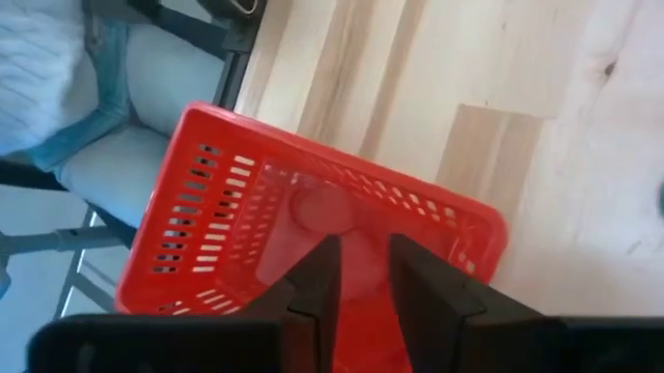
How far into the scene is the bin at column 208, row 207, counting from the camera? Approximately 18.3 centimeters.
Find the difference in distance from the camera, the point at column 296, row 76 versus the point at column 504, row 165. Approximately 5.5 centimeters.
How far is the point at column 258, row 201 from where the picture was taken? Approximately 19.8 centimeters.
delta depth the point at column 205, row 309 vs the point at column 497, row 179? Approximately 3.0 centimeters.
